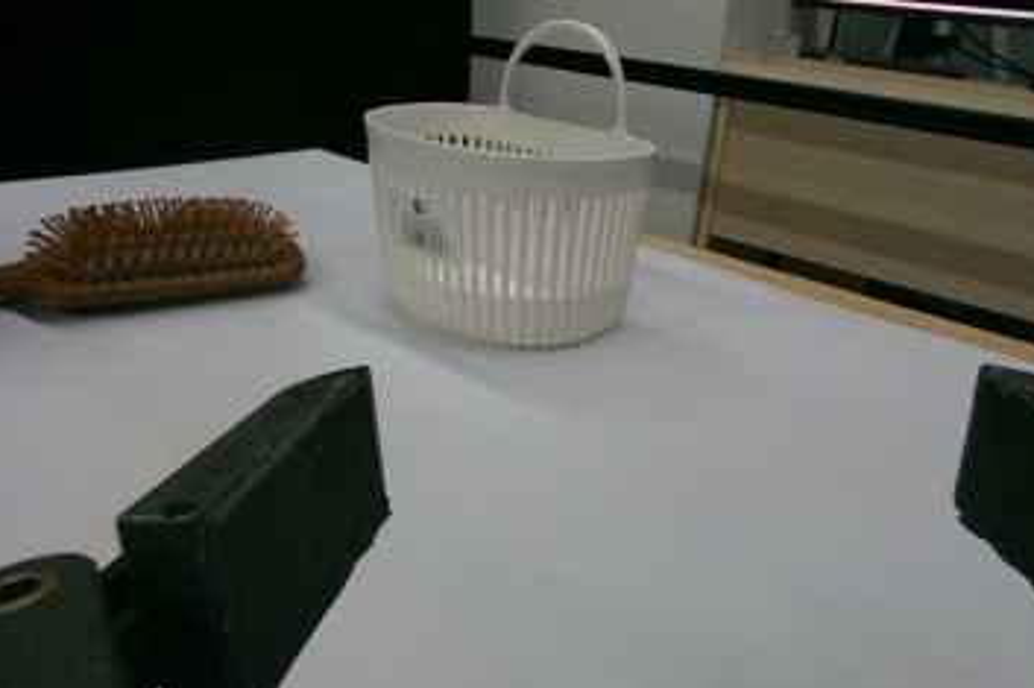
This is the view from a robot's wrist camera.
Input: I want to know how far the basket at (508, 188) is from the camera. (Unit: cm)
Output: Approx. 29.1 cm.
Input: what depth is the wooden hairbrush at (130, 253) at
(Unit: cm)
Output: Approx. 33.2 cm.
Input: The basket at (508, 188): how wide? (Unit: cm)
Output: Approx. 14.0 cm.
